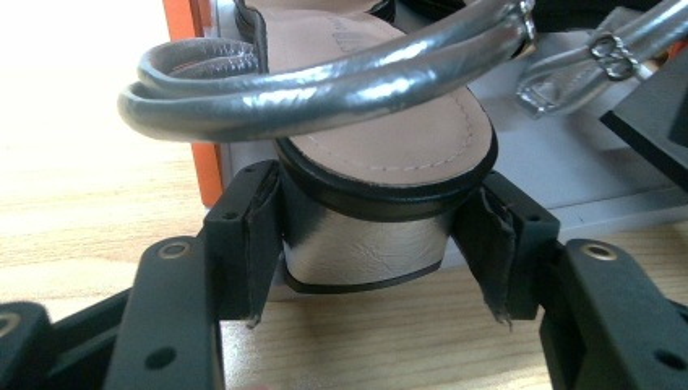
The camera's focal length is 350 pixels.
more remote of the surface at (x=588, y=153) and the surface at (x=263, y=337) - The surface at (x=588, y=153)
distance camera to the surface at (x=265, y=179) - 9.1 cm
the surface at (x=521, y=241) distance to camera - 7.2 cm
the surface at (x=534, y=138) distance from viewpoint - 15.7 cm
